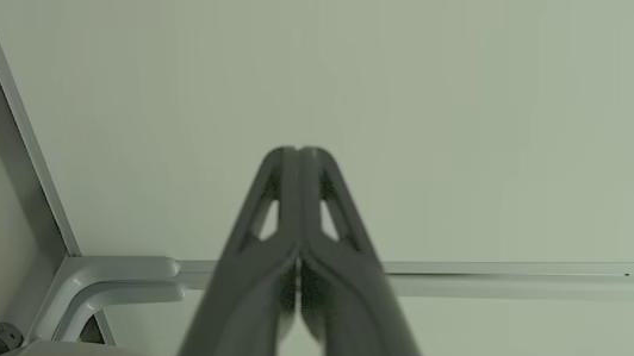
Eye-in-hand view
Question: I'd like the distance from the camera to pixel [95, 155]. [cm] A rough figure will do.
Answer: It's 79 centimeters away.

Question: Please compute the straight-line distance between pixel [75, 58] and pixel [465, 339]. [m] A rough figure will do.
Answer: About 0.74 meters, straight-line.

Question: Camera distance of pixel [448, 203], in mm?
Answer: 822 millimeters from the camera.

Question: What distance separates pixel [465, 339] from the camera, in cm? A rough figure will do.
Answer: Estimated at 100 centimeters.

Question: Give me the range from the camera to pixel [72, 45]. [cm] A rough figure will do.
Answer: It's 68 centimeters away.

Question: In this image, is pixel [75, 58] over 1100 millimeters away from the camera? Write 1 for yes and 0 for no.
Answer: 0

